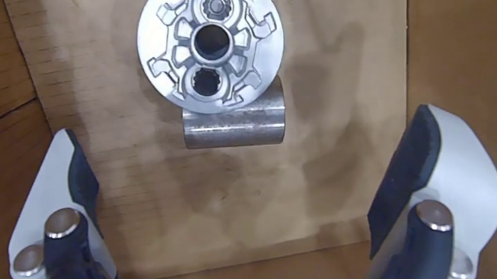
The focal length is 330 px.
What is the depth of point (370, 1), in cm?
18.2
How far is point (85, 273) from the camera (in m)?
0.07
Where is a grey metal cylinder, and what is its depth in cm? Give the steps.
Pixel: (257, 122)
Opposite edges: (182, 118), (284, 109)
Apparent span = √((284 − 182)² + (118 − 109)²) = 102 px
True span ≈ 4.9 cm
Depth = focal length × true span ÷ apparent span = 330 × 4.9 ÷ 102 = 15.9 cm
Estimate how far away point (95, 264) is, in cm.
7.8
